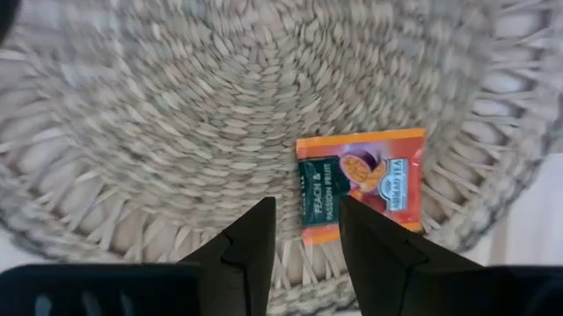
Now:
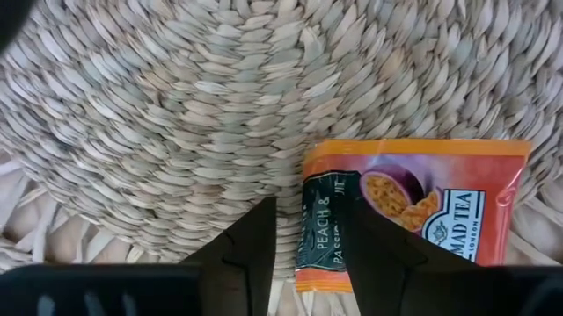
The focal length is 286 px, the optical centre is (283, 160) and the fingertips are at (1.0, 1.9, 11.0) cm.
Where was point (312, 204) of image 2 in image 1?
[309, 180]
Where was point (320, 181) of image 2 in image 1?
[314, 164]
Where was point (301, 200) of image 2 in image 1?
[301, 178]
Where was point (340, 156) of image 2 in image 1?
[325, 147]
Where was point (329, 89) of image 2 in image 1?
[315, 108]
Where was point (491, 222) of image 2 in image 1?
[411, 175]
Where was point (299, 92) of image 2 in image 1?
[297, 110]
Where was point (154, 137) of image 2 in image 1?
[203, 144]
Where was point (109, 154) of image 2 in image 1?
[169, 159]
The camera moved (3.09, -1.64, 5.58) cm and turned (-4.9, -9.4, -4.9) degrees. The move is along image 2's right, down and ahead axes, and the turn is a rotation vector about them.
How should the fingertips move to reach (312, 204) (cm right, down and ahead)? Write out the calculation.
In image 1: (309, 180)
Lens distortion: small
Corrected for the turn = (309, 180) rotated by (4.9, 9.4, 4.9) degrees = (356, 160)
Disparity in x = 356 - 312 = 44 px
Pixels from centre = 356 - 283 = 73 px
Depth = (focal length × move right - pixels from centre × move ahead) / disparity = (286 × 3.09 - 73 × 5.58) / 44 = (883.74 - 407.34) / 44 = 476.4 / 44 = 10.8 cm
Right of the camera = (x - centre x) × depth / focal length = (312 - 283) × 10.8 / 286 = 1.1 cm
Down from the camera = (y - centre y) × depth / focal length = (204 - 160) × 10.8 / 286 = 1.7 cm
From the fingertips = (right, down, depth) - fingertips = (1.1, 1.7, 10.8) - (1.0, 1.9, 11.0) = (0.1, -0.2, -0.2) cm
Between the fingers? yes
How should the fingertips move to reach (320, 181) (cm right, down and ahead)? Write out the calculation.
In image 1: (314, 164)
Lens distortion: small
Corrected for the turn = (314, 164) rotated by (4.9, 9.4, 4.9) degrees = (363, 144)
Disparity in x = 363 - 320 = 43 px
Pixels from centre = 363 - 283 = 80 px
Depth = (focal length × move right - pixels from centre × move ahead) / disparity = (286 × 3.09 - 80 × 5.58) / 43 = (883.74 - 446.4) / 43 = 437.34 / 43 = 10.2 cm
Right of the camera = (x - centre x) × depth / focal length = (320 - 283) × 10.2 / 286 = 1.3 cm
Down from the camera = (y - centre y) × depth / focal length = (181 - 160) × 10.2 / 286 = 0.7 cm
From the fingertips = (right, down, depth) - fingertips = (1.3, 0.7, 10.2) - (1.0, 1.9, 11.0) = (0.3, -1.2, -0.8) cm
Between the fingers? maybe
